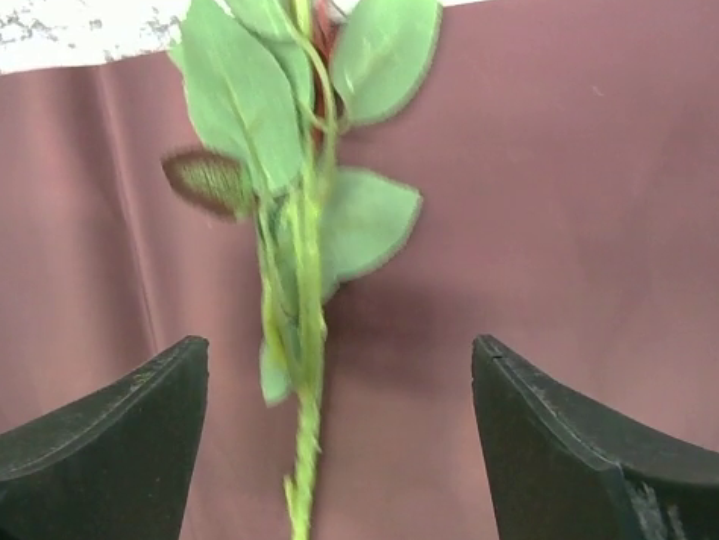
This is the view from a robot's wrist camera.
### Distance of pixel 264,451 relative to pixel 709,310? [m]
0.150 m.

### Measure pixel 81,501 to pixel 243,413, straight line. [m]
0.114 m.

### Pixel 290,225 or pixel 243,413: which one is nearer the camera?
Pixel 290,225.

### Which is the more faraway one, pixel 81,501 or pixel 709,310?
Pixel 709,310.

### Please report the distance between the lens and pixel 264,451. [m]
0.197 m.

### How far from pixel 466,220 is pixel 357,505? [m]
0.101 m.

